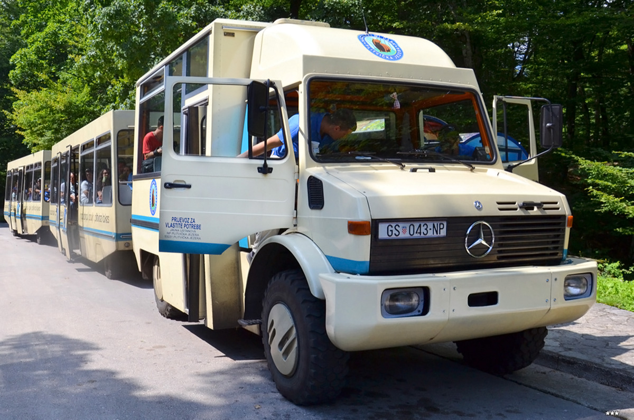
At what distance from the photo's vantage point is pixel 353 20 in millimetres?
17844

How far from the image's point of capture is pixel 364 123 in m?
5.09

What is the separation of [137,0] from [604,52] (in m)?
11.6

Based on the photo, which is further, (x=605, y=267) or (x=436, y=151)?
(x=605, y=267)

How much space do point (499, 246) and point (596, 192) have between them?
9.38m

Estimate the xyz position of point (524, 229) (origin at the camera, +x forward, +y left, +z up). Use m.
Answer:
(4.62, -1.46, -0.14)

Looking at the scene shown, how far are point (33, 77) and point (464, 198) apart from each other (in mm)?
36180

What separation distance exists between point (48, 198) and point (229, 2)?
316 inches

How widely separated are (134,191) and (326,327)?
14.3 ft

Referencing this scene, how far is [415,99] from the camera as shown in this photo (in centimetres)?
539

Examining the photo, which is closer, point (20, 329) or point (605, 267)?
point (20, 329)

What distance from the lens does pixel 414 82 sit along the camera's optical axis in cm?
538

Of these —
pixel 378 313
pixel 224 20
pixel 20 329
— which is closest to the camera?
pixel 378 313

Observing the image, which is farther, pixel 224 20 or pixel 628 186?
pixel 628 186

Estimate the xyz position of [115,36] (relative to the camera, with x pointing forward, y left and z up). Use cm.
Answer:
(1647, 504, 436)

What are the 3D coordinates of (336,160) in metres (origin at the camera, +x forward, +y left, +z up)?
(4.88, -0.14, 0.37)

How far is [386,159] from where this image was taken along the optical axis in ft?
16.4

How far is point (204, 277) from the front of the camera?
233 inches

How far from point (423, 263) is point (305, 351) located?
3.20 feet

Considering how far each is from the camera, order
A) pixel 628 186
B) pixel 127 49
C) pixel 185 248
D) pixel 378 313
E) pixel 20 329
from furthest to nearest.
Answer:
pixel 127 49 → pixel 628 186 → pixel 20 329 → pixel 185 248 → pixel 378 313

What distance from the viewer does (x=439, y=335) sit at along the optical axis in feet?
14.0

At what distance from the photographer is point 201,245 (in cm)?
489

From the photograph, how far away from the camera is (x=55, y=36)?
32.4 meters
